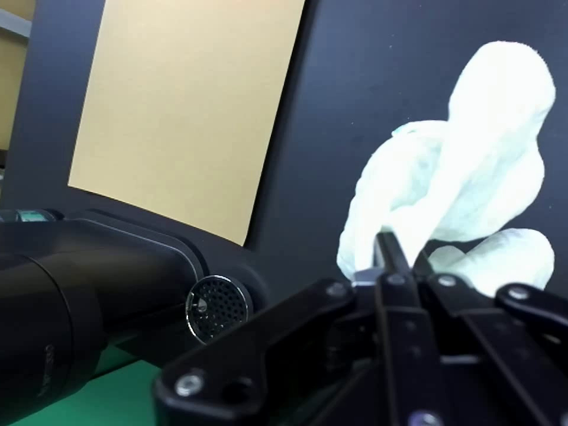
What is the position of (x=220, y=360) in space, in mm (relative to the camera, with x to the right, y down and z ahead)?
(-13, 31, 94)

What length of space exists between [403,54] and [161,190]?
1.194ft

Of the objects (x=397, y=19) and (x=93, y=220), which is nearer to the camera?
(x=397, y=19)

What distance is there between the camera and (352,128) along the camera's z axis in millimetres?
506

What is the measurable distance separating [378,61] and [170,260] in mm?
357

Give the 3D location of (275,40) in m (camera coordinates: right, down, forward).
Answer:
(-0.010, -0.215, 0.543)

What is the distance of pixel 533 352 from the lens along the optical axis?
86 mm

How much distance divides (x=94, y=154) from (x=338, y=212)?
38.0 cm

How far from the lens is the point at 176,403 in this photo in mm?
82

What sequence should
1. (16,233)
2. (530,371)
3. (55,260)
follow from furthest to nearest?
(16,233)
(55,260)
(530,371)

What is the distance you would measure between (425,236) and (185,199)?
18.99 inches

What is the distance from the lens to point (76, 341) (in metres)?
0.375

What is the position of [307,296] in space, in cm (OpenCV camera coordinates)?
(0.7, 2.3, 11.8)

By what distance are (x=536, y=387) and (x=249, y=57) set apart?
0.543m

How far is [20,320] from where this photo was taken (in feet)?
1.111

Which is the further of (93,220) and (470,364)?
(93,220)

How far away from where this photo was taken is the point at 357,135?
504 millimetres

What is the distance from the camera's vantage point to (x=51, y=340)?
0.355 meters

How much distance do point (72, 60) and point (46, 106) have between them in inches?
3.30

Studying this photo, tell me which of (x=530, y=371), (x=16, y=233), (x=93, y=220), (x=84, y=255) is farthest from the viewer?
(x=93, y=220)

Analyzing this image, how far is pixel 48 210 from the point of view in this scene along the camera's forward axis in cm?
69.3

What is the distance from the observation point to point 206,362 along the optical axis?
0.093 metres
